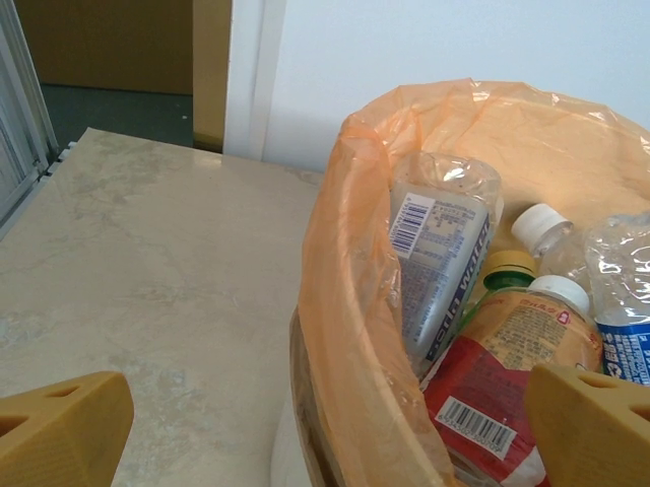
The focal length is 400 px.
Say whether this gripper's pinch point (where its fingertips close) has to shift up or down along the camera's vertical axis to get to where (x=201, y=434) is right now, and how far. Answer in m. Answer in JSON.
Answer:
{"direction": "down", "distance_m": 0.136}

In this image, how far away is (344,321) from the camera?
0.347 ft

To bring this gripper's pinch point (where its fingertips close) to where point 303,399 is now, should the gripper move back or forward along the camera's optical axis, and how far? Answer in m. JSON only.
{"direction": "forward", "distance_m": 0.052}

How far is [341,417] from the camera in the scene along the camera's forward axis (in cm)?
10.5

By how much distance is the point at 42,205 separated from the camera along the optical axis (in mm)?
464

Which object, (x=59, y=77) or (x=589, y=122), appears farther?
(x=59, y=77)

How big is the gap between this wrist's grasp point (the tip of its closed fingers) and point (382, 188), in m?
0.068

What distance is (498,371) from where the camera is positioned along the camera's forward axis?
0.498 ft

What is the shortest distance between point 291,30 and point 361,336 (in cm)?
49.5

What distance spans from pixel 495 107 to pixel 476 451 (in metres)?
0.174

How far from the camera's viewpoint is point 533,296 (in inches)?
7.14

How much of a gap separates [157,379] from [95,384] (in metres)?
0.318

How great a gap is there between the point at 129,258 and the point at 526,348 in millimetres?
414

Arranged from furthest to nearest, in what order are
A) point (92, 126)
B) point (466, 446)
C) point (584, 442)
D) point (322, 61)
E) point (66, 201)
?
point (92, 126), point (322, 61), point (66, 201), point (466, 446), point (584, 442)

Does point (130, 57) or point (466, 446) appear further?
point (130, 57)

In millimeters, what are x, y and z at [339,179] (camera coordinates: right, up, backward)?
(6, 21, -133)

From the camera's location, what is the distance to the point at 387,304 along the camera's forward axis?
113 mm

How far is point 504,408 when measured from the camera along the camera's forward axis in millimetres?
140

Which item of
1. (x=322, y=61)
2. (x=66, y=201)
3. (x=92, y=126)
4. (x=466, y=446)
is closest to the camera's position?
(x=466, y=446)

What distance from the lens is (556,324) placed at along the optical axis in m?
0.168

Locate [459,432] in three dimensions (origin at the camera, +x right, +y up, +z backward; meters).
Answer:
(0.049, -0.069, -0.140)

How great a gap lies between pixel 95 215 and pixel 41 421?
1.525ft

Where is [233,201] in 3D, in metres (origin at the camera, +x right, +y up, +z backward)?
(-0.120, 0.054, -0.541)

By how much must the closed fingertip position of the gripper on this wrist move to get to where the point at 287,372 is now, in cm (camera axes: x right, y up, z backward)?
(-3.4, -9.9, -30.6)

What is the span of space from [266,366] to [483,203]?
0.944ft

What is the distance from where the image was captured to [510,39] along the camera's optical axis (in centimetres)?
48.9

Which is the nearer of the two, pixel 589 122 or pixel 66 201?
pixel 589 122
